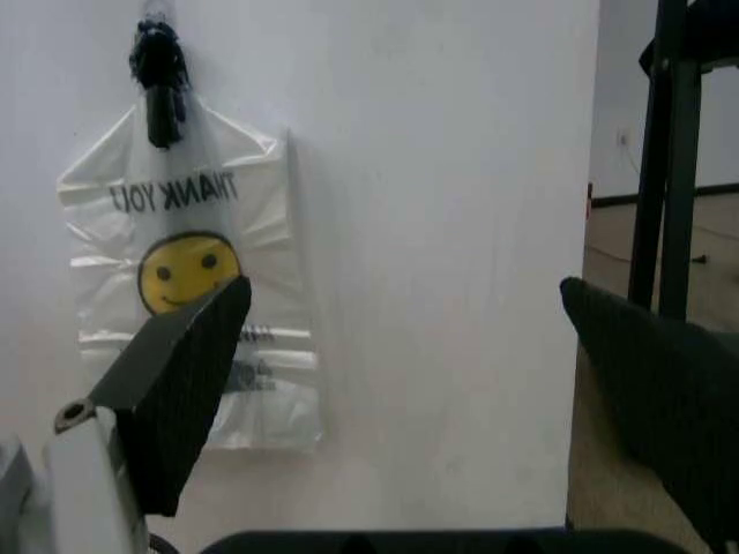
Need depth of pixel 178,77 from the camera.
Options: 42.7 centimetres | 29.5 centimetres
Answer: 42.7 centimetres
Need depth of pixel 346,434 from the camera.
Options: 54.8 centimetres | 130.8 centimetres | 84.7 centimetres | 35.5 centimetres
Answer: 54.8 centimetres
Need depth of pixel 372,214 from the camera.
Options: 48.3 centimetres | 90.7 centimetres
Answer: 48.3 centimetres
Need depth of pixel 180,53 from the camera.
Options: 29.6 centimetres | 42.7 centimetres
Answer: 42.7 centimetres
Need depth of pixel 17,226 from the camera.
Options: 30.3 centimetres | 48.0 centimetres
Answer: 48.0 centimetres
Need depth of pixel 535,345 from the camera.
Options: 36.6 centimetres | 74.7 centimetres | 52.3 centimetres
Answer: 52.3 centimetres
